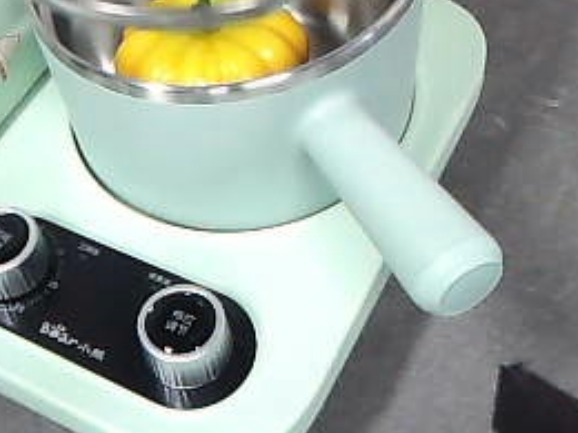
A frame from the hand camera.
Who's farther from the camera here, the steamer seen at (243, 156) or the spot at (492, 176)?
Answer:
spot at (492, 176)
Who's farther from the camera here, the spot at (134, 107) or the spot at (396, 425)?
Answer:
spot at (396, 425)
Who's farther from the camera here, the spot at (519, 25) or the spot at (361, 409)?
Answer:
spot at (519, 25)
Depth to the spot at (16, 212), please. [cm] Digits only.
Answer:
39.4
need distance the steamer seen at (243, 156) to the spot at (361, 409)
[cm] Digits only.
Answer:
12.3
does the spot at (38, 218) sit further than 20 centimetres away from the lens
Reply YES or NO.
Answer:
YES
dist the spot at (519, 25) to the spot at (16, 212) (cm)? Digits only.
Answer:
28.7
How far apart are the spot at (396, 425) and the spot at (38, 218) in real space, point to point (cm)? Digits only.
Answer:
16.8
